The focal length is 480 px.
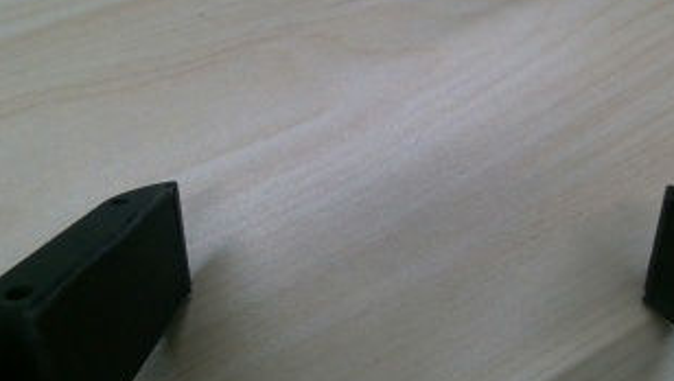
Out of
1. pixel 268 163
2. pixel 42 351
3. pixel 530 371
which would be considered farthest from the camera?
pixel 268 163

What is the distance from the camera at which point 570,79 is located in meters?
0.119

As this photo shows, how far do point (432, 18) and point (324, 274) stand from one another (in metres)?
0.077

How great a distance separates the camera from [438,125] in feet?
0.382

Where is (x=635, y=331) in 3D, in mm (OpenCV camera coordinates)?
(62, 29, 94)

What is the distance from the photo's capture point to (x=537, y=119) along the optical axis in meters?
0.115

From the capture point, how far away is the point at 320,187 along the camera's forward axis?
11.2 centimetres

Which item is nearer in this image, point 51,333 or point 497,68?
point 51,333

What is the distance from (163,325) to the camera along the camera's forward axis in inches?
3.36

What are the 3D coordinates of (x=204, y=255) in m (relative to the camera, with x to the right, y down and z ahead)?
(-0.029, 0.014, 0.108)

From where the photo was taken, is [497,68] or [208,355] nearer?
[208,355]

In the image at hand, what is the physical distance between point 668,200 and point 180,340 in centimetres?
9.6

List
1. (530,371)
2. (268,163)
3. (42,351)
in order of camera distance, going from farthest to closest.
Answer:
(268,163)
(530,371)
(42,351)

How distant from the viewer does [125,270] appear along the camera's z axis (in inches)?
2.89

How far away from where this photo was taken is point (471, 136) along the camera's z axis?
0.376ft

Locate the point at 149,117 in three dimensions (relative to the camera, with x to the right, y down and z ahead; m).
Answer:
(-0.047, -0.019, 0.124)

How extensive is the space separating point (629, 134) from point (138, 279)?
4.42 inches

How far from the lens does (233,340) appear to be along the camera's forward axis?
0.330ft

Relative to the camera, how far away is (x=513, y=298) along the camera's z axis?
9.9cm

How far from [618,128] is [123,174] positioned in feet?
0.399

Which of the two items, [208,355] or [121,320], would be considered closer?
[121,320]

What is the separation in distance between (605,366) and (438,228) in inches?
1.70
